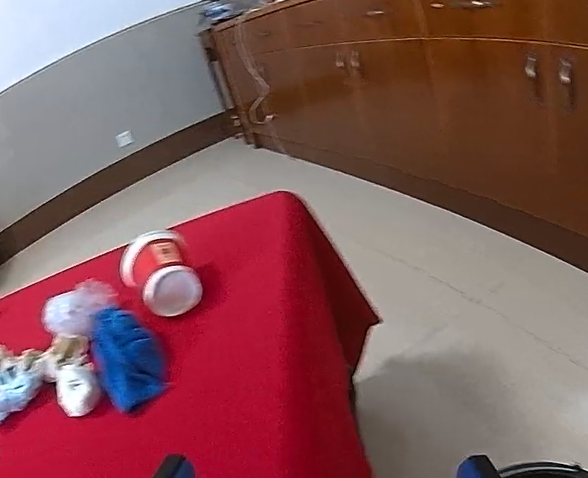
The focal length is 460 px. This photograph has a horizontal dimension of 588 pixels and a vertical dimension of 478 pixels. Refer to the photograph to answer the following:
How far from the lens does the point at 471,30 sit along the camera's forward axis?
97.7cm

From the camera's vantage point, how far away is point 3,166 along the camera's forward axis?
246.7 cm

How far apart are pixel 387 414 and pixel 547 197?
66.0 cm

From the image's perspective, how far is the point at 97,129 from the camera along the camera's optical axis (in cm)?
270.5

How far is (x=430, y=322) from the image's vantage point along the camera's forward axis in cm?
99.8

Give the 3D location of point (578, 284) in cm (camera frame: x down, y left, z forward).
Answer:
(7.7, -68.3, 95.0)

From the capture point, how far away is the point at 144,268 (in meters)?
0.44

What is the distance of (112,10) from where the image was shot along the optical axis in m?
2.48

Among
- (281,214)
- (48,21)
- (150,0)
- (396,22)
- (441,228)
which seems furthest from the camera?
(150,0)

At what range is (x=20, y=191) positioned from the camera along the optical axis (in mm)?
2573

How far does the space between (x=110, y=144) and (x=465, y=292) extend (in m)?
2.48

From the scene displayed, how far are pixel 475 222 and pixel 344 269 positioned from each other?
774mm

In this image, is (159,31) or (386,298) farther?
(159,31)

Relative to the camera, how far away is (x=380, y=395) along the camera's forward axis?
0.85m

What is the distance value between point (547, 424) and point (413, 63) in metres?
0.99

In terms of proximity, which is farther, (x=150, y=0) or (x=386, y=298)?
(x=150, y=0)

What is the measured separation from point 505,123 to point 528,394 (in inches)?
25.64

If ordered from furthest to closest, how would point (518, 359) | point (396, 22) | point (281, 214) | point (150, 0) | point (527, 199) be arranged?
point (150, 0), point (396, 22), point (527, 199), point (518, 359), point (281, 214)

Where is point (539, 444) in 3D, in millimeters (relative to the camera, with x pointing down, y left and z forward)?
(334, -423, 641)

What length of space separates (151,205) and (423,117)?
1576mm

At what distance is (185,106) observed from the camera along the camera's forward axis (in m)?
2.93

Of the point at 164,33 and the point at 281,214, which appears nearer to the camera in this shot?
the point at 281,214

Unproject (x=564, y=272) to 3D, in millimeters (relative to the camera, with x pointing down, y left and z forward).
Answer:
(53, -673, 1004)
